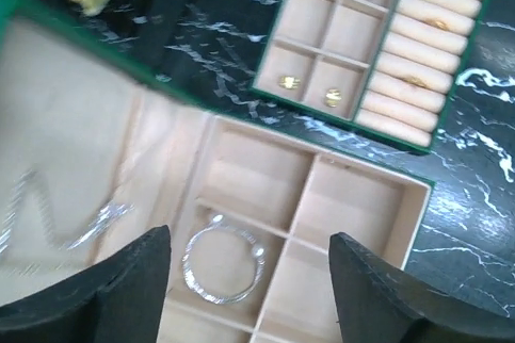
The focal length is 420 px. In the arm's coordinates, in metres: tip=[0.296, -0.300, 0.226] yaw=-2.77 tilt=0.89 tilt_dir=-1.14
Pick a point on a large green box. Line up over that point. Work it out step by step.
Large green box: at (339, 212)
Going straight down, the gripper lands at: (269, 213)
Offset right in the image ~ 0.060 m
Offset up in the image ~ 0.001 m
Image right, in the arm's axes = (cos(yaw), sin(yaw)) = (cos(-2.77), sin(-2.77)) = (-0.932, -0.363)
Image up, in the arm's axes = (-sin(yaw), cos(yaw)) = (0.363, -0.932)
Move = offset right * image right + offset up * image up = 0.060 * (-0.932, -0.363) + 0.001 * (0.363, -0.932) = (-0.056, -0.023) m
Target = tip + move = (0.296, -0.300) + (-0.056, -0.023) = (0.240, -0.323) m
Distance to move = sqrt((-0.056)**2 + (-0.023)**2) = 0.061 m
Already lined up (within 0.02 m)? 0.061 >= 0.02, so no
